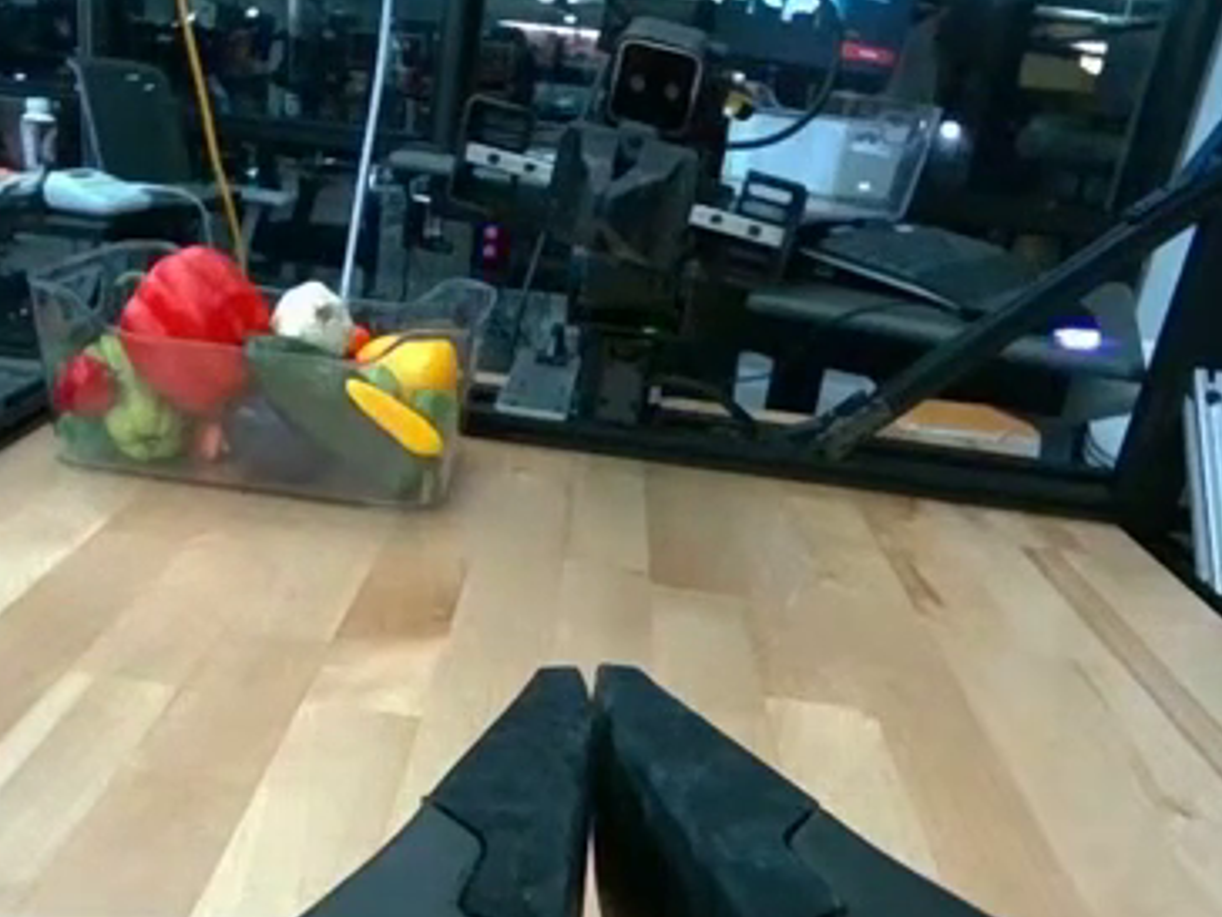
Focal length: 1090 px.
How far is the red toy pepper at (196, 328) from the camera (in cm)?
64.3
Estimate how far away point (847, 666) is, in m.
0.501
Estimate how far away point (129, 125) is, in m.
2.722
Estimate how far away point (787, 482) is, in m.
0.736
